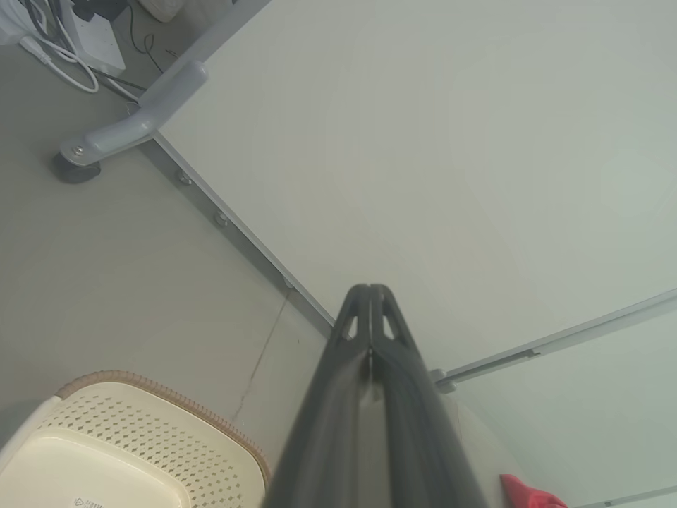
the point at [364, 188] compared to the point at [613, 37], nearer: The point at [613, 37]
the point at [101, 455] compared to the point at [105, 306], nearer: The point at [101, 455]
measured distance the point at [613, 37] to the point at [105, 306]: 83.4 cm
